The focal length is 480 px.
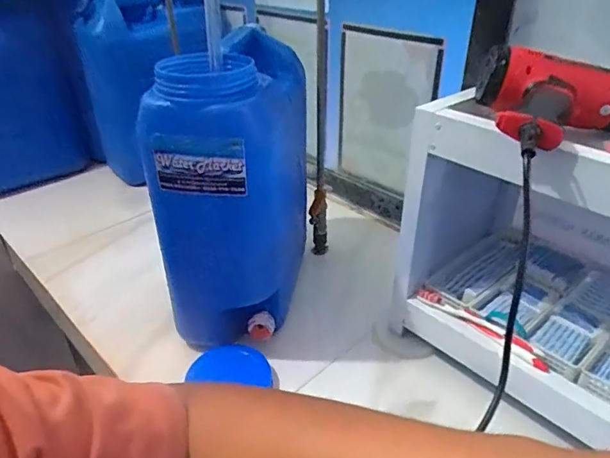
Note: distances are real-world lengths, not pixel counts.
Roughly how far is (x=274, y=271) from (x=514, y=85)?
40.7 cm

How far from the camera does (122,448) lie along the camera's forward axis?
0.255 metres

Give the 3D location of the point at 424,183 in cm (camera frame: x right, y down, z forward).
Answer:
(15.1, -5.8, 60.9)

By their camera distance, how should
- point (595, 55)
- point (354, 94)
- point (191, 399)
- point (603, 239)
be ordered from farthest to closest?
point (354, 94) → point (603, 239) → point (595, 55) → point (191, 399)

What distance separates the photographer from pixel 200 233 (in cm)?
64.6

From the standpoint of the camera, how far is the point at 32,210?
1156mm

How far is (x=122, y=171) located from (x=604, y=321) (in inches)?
44.29

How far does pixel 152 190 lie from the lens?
0.602m

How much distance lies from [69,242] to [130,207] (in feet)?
0.591

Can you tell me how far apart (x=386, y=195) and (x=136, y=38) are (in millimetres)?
666

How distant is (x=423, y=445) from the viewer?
0.790 ft

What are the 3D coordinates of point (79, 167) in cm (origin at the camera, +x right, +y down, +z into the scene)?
(-62.4, -16.9, 133.1)

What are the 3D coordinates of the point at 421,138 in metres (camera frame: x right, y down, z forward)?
(0.139, -0.108, 0.576)

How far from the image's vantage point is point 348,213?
3.504 ft

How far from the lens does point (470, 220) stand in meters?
0.753

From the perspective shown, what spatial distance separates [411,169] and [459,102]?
9.9 centimetres

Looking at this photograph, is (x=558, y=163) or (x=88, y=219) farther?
(x=88, y=219)

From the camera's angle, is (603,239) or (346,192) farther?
(346,192)

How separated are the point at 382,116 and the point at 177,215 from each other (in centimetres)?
53.1

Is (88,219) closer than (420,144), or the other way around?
(420,144)

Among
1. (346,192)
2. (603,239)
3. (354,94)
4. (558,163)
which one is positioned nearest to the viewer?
(558,163)

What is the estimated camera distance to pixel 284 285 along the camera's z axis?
0.757 metres

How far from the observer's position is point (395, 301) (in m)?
0.717
